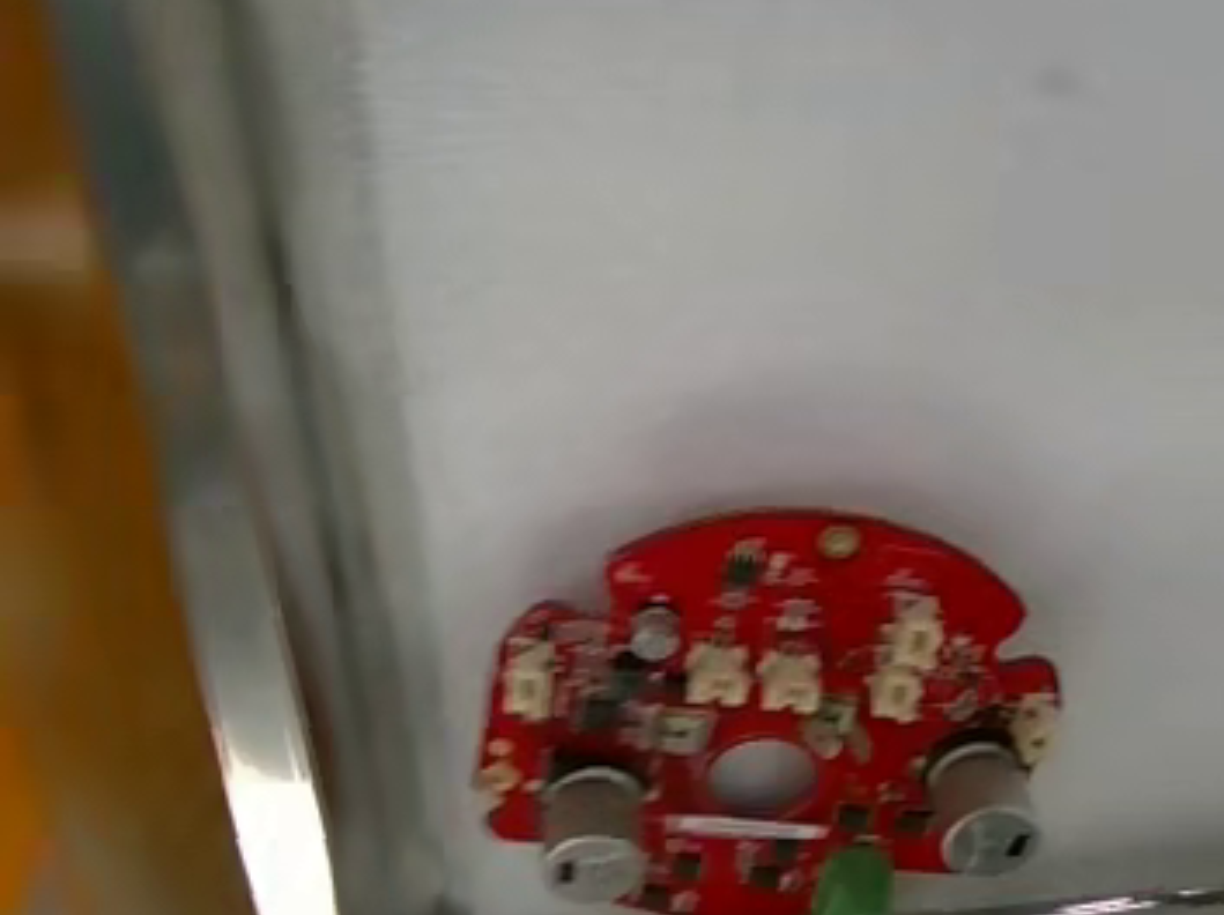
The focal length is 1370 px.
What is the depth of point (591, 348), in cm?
19.8
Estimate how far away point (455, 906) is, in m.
0.233
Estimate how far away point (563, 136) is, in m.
0.185
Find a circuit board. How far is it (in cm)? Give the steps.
Location: (761, 701)
Edges: (487, 715), (1055, 715)
Apparent span = 1055 − 487 = 568 px
True span ≈ 9.1 cm
Depth = focal length × true span / apparent span = 1370 × 9.1 / 568 = 21.9 cm
